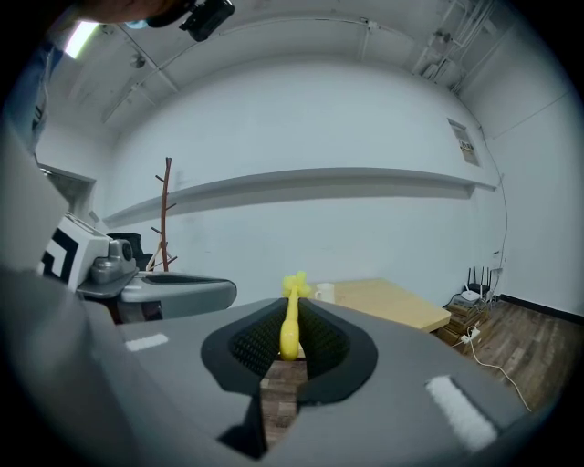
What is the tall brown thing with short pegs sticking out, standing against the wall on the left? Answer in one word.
rack

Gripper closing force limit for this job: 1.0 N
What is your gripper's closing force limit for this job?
1.0 N

Please tell me the depth of the wall ledge at pixel (319, 181) as seen from the camera. Use cm. Round it.
94 centimeters

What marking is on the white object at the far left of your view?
black chevron shapes

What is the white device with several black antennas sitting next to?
the wall

